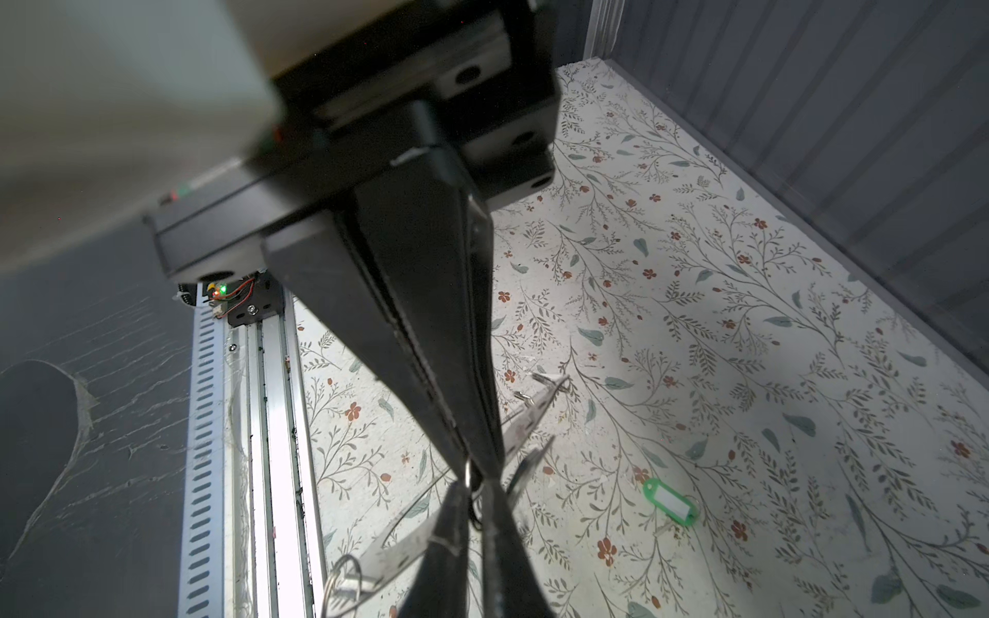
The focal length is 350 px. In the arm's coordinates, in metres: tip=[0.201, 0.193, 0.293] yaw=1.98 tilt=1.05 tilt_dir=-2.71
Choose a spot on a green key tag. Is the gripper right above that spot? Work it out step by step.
Green key tag: pixel (675, 505)
Going straight down, the gripper lands at: (481, 531)
Error right in the picture ≈ 0.187 m
Error up in the picture ≈ 0.018 m
Picture right, in the arm's axes = (cos(yaw), sin(yaw)) = (cos(1.98), sin(1.98)) = (-0.398, 0.917)
Picture up, in the arm's axes = (-sin(yaw), cos(yaw)) = (-0.917, -0.398)
Move = error right × picture right + error up × picture up = 0.187 × (-0.398, 0.917) + 0.018 × (-0.917, -0.398) = (-0.091, 0.164) m
Goal = tip + move = (0.201, 0.193) + (-0.091, 0.164) = (0.110, 0.357) m
Distance to move = √((-0.091)² + 0.164²) = 0.188 m
Lined up (within 0.02 m)? 0.188 ≥ 0.02, so no
